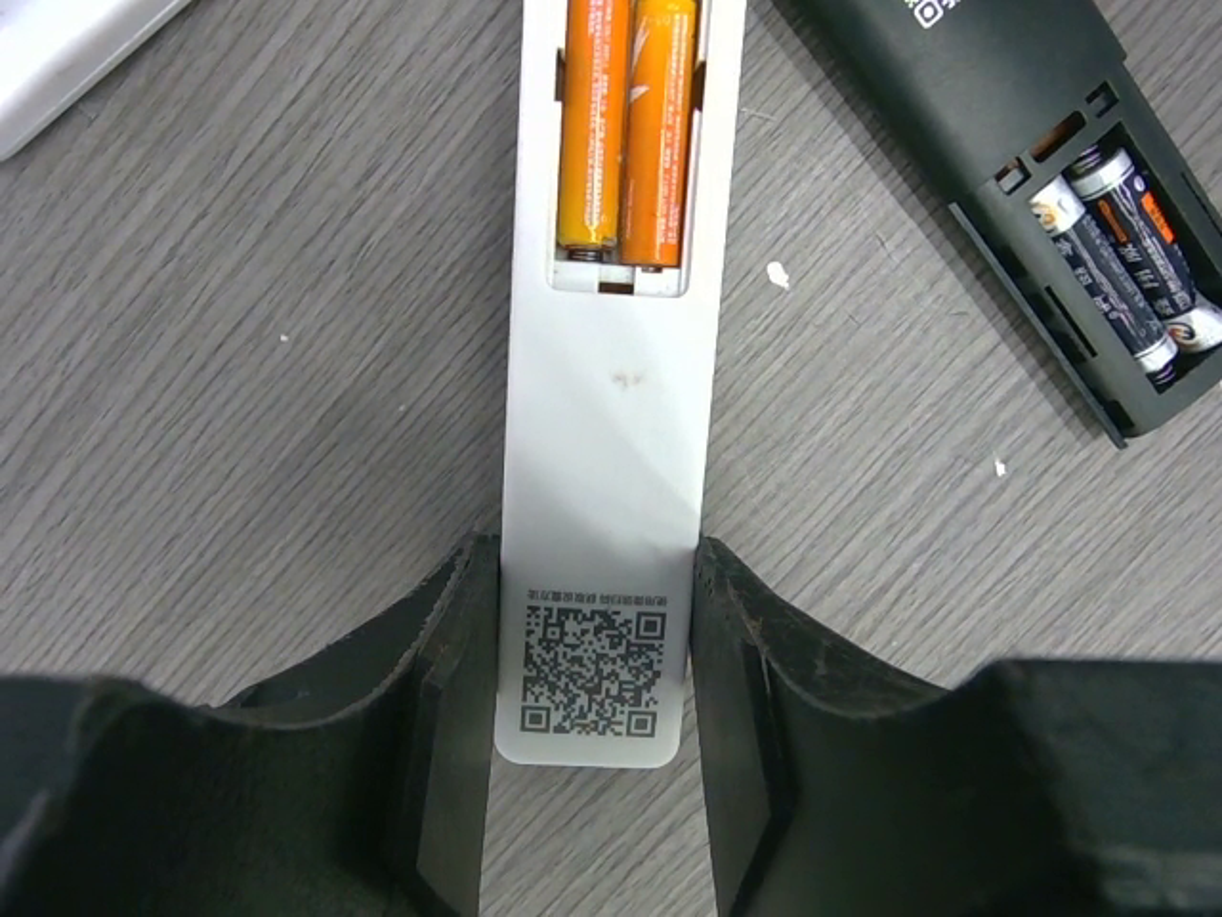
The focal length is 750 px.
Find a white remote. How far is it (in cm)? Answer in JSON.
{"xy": [608, 423], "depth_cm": 12.6}
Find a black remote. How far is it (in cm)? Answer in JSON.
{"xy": [993, 96], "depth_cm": 12.9}
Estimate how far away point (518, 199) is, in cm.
11.9
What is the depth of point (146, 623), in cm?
15.2
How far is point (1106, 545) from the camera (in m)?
0.160
